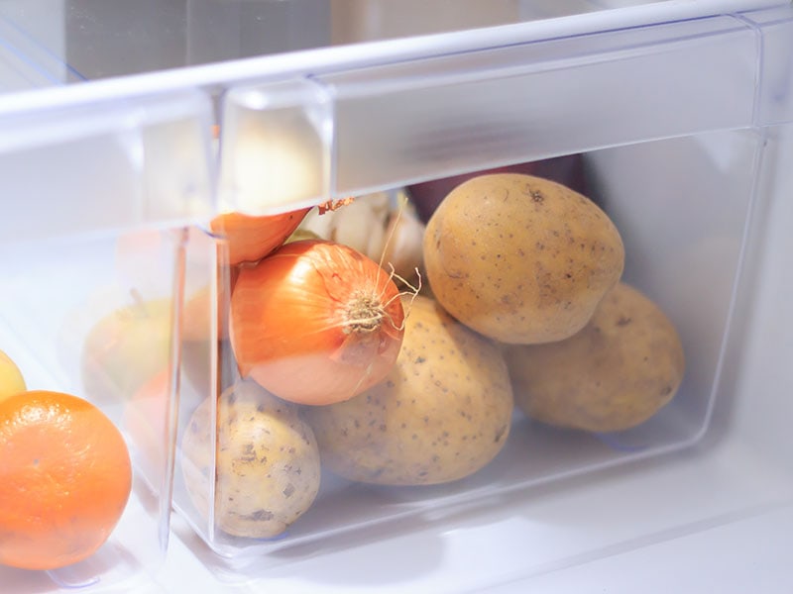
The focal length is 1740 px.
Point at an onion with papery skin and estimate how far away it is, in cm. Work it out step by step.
Location: (315, 323)
Opposite edges: (232, 319), (402, 325)
Size in pixels = sqrt((402 - 232)^2 + (325 - 319)^2) = 170 px
Physical size: about 7.3 cm
Depth = focal length * physical size / size in pixels = 1740 * 7.3 / 170 = 74.7 cm
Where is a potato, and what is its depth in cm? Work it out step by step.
Location: (422, 409)
Opposite edges: (337, 472), (500, 351)
Size in pixels = sqrt((500 - 337)^2 + (472 - 351)^2) = 203 px
Physical size: about 9.2 cm
Depth = focal length * physical size / size in pixels = 1740 * 9.2 / 203 = 78.9 cm
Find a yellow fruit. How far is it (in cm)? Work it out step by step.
Location: (126, 349)
Opposite edges: (88, 396), (169, 299)
Size in pixels = sqrt((169 - 88)^2 + (396 - 299)^2) = 126 px
Physical size: about 5.4 cm
Depth = focal length * physical size / size in pixels = 1740 * 5.4 / 126 = 74.6 cm
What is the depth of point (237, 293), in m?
0.743
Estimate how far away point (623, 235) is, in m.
0.830
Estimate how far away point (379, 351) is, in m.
0.752
